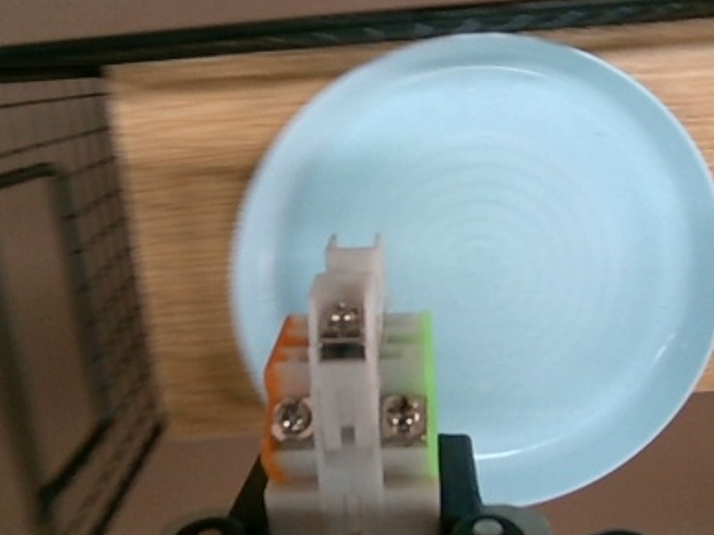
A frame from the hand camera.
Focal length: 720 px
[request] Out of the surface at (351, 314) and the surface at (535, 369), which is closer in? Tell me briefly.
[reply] The surface at (351, 314), it seems.
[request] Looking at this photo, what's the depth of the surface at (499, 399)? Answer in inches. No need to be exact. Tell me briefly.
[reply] Roughly 12 inches from the viewpoint.
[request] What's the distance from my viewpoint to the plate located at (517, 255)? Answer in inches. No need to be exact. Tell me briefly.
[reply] Roughly 11 inches from the viewpoint.
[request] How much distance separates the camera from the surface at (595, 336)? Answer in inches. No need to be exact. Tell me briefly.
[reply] Roughly 11 inches from the viewpoint.
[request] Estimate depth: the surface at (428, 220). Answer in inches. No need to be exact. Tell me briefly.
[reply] 11 inches.
